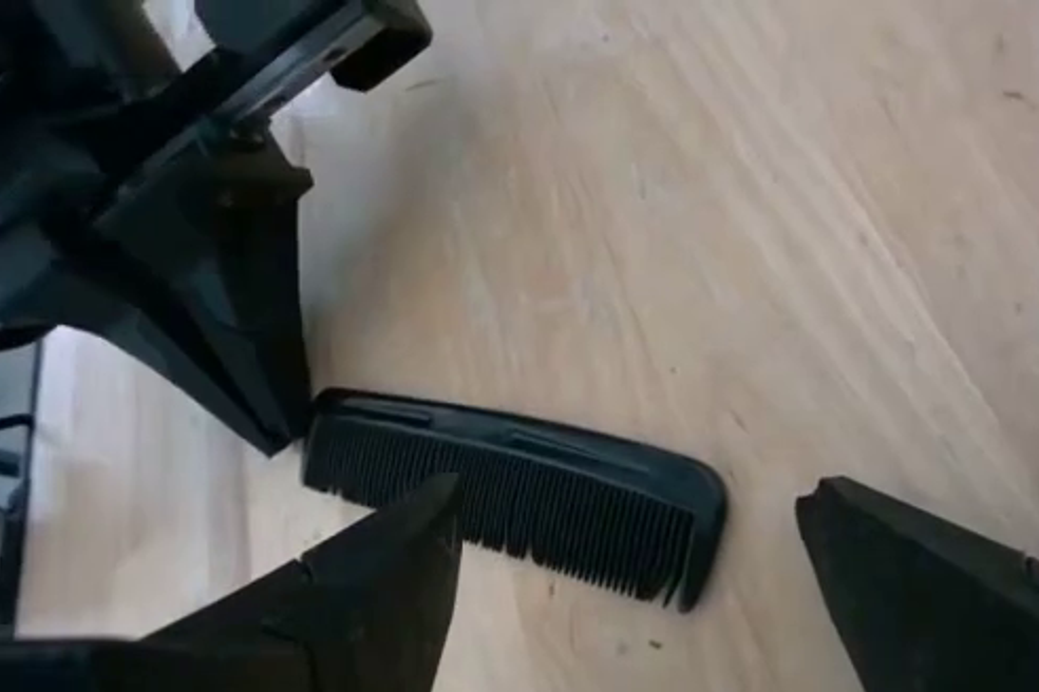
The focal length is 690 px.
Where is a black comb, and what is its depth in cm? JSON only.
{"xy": [590, 503], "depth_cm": 13.5}
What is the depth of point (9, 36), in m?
0.133
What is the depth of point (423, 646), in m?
0.088
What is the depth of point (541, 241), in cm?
15.9
